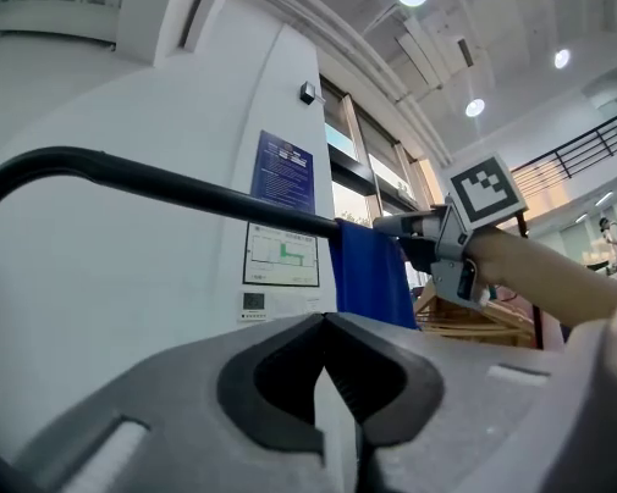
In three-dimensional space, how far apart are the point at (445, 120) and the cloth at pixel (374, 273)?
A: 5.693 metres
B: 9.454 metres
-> A
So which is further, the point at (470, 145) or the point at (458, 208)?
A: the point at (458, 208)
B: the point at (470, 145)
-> B
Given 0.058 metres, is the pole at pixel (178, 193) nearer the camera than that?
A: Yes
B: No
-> B
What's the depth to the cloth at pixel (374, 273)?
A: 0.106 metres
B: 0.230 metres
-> B
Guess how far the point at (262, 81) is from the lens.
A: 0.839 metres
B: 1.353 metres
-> A
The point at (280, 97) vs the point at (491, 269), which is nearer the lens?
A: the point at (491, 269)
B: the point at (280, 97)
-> A
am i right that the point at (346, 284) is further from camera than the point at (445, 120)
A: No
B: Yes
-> A
